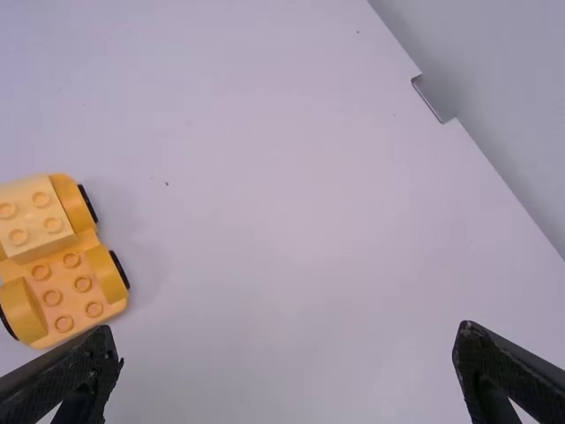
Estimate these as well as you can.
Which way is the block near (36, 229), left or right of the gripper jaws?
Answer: left
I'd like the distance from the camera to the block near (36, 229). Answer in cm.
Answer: 18.2 cm
